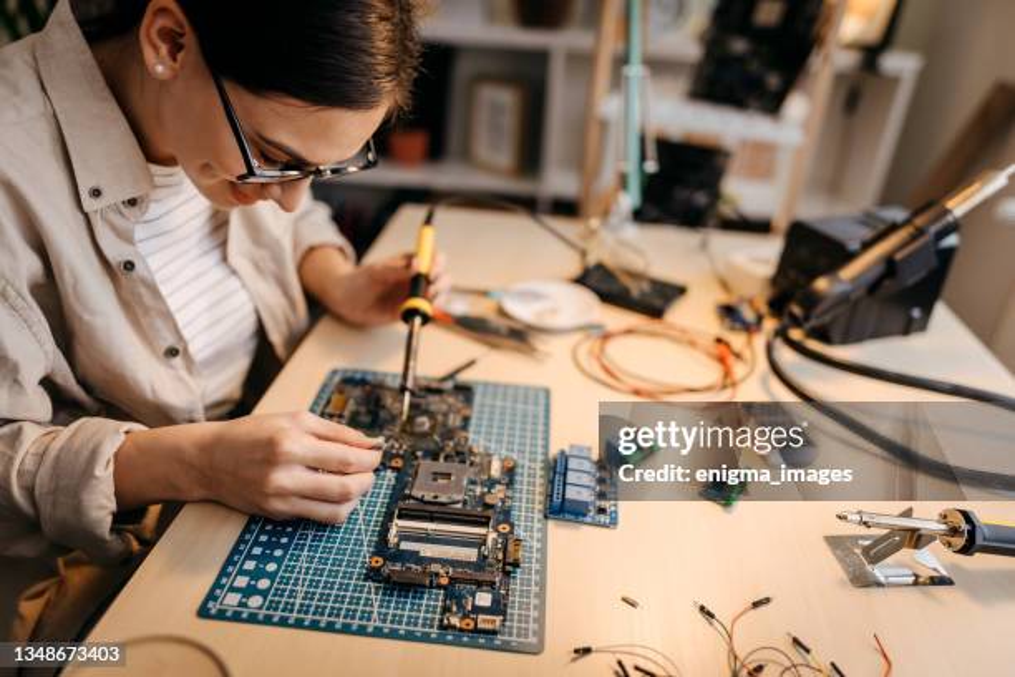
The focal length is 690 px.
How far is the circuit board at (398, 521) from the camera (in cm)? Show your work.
Opposite edges: (198, 608), (544, 606)
True size ~ 33.9 cm
Size in the image = sqrt((544 - 198)**2 + (608 - 606)**2) = 346 px
Distance from the camera = focal length * true size / size in the image = 690 * 33.9 / 346 = 67.6 cm
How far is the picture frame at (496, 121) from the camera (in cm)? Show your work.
Opposite edges: (499, 80), (494, 171)
True size ~ 29.1 cm
Size in the image = sqrt((499 - 494)**2 + (171 - 80)**2) = 91 px
Distance from the camera = focal length * true size / size in the image = 690 * 29.1 / 91 = 220.6 cm
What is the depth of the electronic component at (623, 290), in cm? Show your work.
Opposite edges: (575, 276), (674, 302)
True size ~ 18.1 cm
Size in the image = sqrt((674 - 575)**2 + (302 - 276)**2) = 102 px
Distance from the camera = focal length * true size / size in the image = 690 * 18.1 / 102 = 122.4 cm
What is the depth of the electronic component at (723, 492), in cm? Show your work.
Opposite edges: (700, 492), (743, 494)
True size ~ 4.9 cm
Size in the image = sqrt((743 - 700)**2 + (494 - 492)**2) = 43 px
Distance from the camera = focal length * true size / size in the image = 690 * 4.9 / 43 = 78.6 cm
